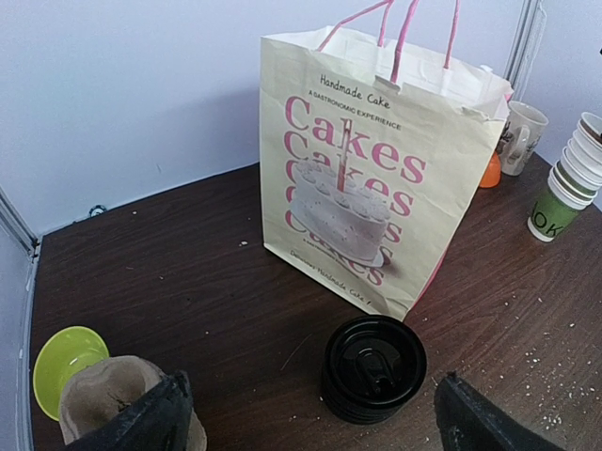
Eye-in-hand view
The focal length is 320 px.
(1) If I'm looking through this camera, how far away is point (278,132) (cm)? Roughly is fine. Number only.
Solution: 29
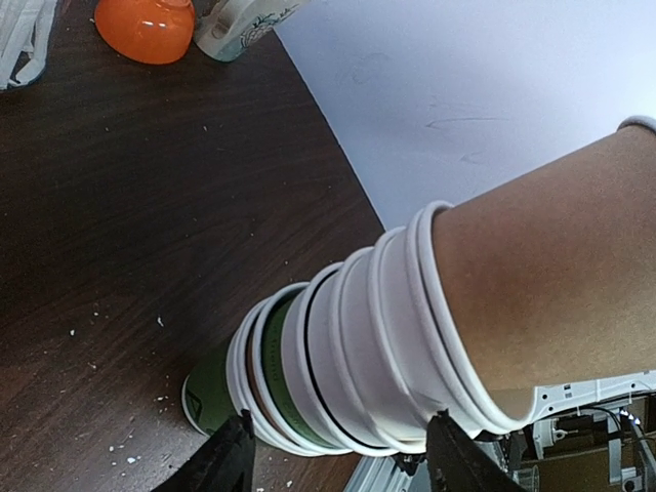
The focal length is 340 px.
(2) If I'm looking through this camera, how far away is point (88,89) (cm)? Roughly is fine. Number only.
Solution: 22
